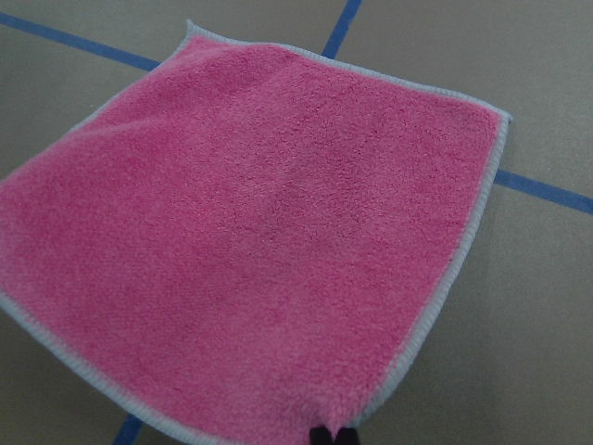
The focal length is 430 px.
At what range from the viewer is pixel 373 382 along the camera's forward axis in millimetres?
165

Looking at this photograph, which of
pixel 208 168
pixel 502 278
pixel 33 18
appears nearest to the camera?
pixel 502 278

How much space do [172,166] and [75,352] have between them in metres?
0.114

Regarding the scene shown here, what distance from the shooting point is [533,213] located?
0.245 metres

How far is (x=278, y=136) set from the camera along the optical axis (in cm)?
26.3

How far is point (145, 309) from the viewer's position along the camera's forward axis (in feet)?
0.687

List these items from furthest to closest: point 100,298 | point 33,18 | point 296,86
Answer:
point 33,18
point 296,86
point 100,298

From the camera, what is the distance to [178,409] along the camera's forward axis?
0.601 feet

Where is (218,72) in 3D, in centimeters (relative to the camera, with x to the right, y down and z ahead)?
(-5.3, -10.0, 28.9)

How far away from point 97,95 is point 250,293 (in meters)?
0.202

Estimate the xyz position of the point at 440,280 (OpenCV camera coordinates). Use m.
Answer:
(0.071, 0.029, 0.212)

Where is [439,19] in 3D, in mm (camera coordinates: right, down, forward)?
(103, -145, 306)

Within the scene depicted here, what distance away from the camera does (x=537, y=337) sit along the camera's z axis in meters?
0.221

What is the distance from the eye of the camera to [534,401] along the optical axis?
0.210 metres

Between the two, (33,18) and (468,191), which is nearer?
(468,191)

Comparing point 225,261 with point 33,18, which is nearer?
point 225,261

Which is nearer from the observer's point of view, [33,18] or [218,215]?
[218,215]

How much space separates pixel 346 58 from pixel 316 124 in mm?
69

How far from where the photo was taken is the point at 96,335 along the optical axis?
20.0 cm

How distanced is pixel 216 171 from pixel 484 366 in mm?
181

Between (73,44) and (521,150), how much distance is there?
0.336 meters

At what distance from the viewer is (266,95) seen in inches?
11.06

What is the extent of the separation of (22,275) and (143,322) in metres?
0.065
